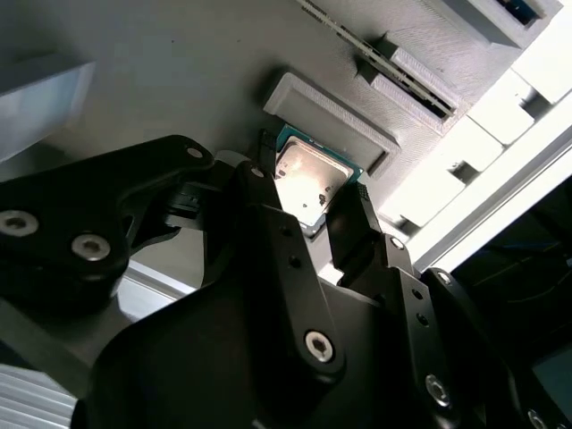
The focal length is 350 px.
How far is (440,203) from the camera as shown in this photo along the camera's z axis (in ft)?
0.60

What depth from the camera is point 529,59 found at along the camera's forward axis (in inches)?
5.69

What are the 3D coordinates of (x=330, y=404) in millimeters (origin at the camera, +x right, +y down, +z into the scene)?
(8, 34, 63)

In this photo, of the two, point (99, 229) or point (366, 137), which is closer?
point (99, 229)

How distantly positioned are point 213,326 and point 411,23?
128 mm

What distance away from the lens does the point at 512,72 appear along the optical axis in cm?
14.7

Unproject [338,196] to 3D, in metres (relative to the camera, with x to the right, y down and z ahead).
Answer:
(0.023, -0.007, 0.152)

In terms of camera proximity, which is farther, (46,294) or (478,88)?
(478,88)

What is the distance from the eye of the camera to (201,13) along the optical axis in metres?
0.13

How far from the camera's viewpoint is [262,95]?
147mm

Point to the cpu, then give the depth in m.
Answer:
(311, 182), 0.148 m

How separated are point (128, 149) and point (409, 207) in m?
0.14

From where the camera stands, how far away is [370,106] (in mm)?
148

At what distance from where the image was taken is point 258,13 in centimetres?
13.1

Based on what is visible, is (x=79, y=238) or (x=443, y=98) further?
(x=443, y=98)

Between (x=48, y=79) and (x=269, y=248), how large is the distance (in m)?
0.10

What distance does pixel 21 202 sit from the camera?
0.07 metres

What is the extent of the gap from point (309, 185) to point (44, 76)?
0.340ft
